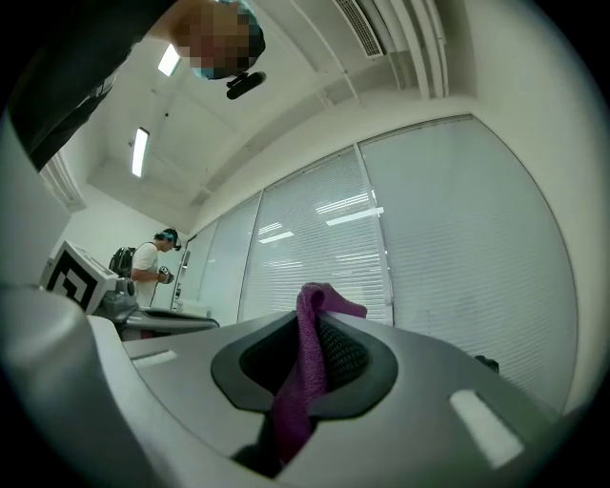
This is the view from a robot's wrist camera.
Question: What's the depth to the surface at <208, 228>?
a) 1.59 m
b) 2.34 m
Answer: b

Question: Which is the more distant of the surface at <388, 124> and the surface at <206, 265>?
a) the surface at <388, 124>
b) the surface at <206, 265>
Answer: b

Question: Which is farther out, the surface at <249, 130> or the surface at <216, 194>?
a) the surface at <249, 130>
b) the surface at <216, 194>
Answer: b

